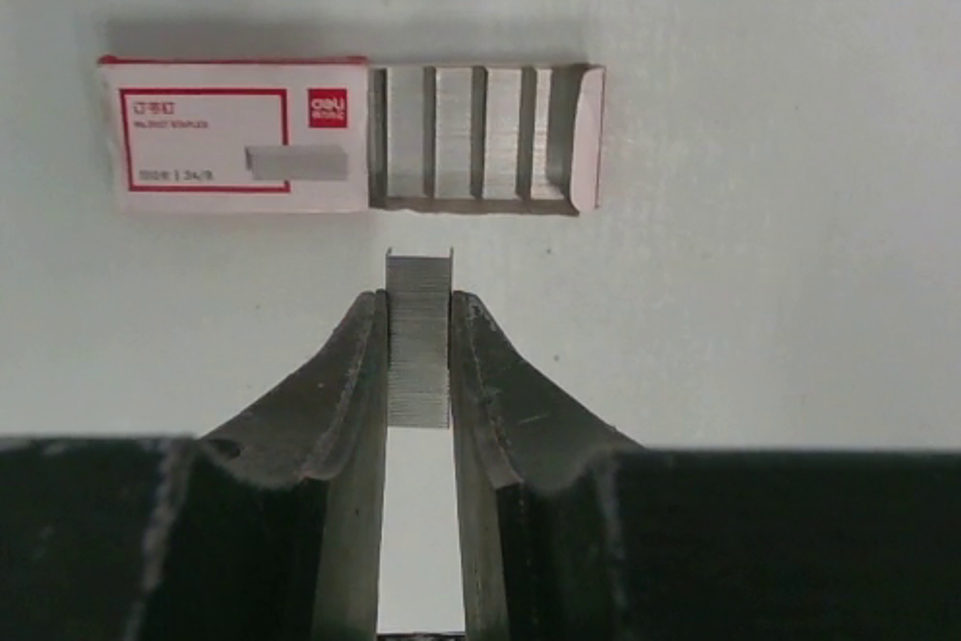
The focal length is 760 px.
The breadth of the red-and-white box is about 37 millimeters.
